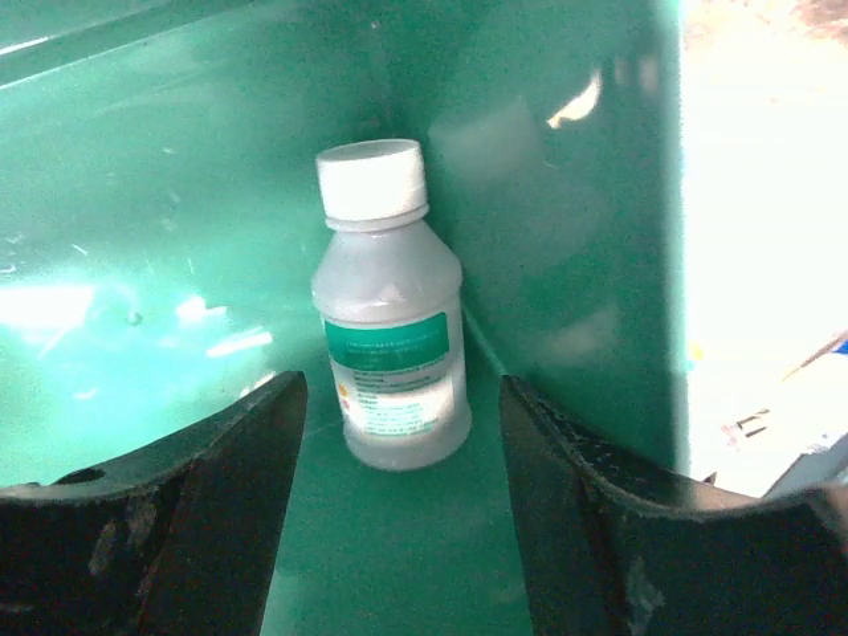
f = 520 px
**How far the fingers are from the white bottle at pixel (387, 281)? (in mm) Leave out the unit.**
32

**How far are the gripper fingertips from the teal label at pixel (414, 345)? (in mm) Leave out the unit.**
13

